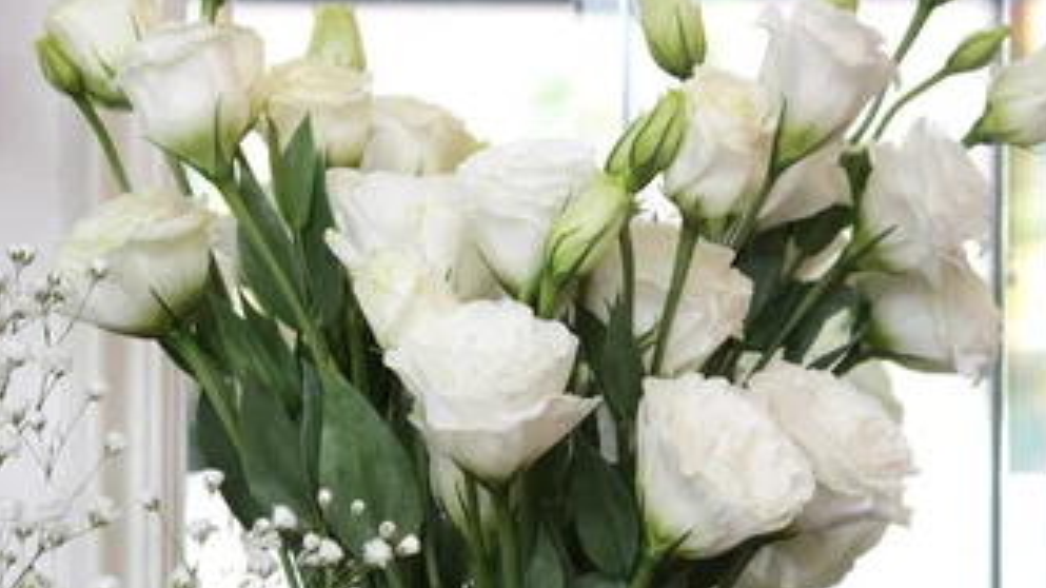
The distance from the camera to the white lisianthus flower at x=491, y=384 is 105 cm.
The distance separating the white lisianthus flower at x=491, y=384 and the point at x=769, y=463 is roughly 9 cm.
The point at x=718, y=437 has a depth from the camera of 107 cm.
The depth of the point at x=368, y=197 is 110 cm.
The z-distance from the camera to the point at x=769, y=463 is 107 cm.
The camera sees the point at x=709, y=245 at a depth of 113 cm.
